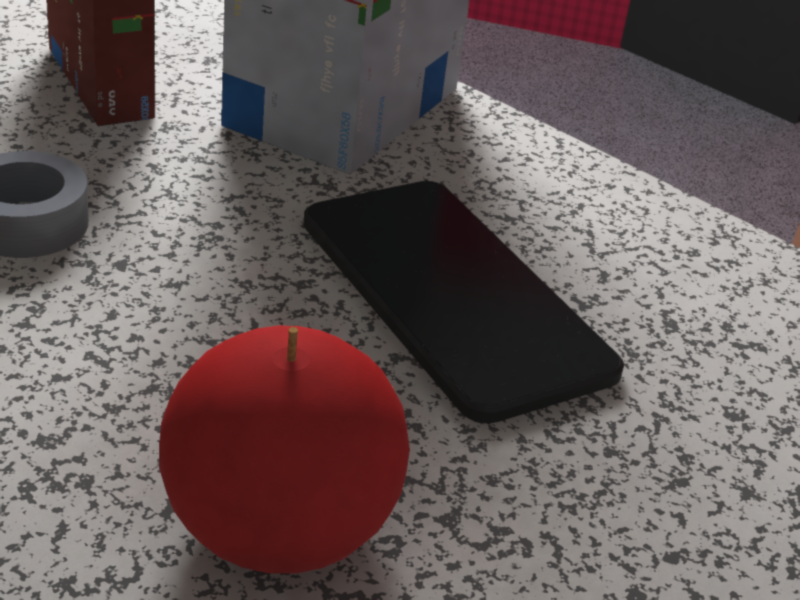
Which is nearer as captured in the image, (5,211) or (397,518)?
(397,518)

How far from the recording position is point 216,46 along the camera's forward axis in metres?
0.668

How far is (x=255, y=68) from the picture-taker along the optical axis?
22.61 inches

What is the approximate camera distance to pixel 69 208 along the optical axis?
1.647 ft

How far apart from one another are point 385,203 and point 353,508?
0.214 metres

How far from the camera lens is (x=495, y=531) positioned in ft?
1.348

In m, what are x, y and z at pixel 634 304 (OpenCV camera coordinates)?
(0.094, 0.002, 0.520)

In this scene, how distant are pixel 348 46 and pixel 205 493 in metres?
0.251

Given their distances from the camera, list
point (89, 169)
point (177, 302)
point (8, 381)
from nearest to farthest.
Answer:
point (8, 381), point (177, 302), point (89, 169)

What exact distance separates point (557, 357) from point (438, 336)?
0.044m

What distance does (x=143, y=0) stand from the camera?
0.563 m

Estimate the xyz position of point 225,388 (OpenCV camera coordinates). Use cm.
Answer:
(-4.8, 2.4, 35.6)

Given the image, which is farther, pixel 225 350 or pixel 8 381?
pixel 8 381

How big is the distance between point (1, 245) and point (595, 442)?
0.236 m

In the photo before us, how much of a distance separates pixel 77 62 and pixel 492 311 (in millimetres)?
240

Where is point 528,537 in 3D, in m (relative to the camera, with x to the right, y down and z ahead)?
(0.041, 0.075, 0.410)

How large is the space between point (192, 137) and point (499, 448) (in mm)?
232

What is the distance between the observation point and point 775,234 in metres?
2.308

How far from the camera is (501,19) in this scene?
291.2cm

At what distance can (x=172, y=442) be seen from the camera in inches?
14.21

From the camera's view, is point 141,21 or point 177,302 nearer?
point 177,302

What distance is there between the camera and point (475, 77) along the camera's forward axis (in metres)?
2.689

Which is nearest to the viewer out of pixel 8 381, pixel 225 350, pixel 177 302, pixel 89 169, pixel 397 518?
pixel 225 350
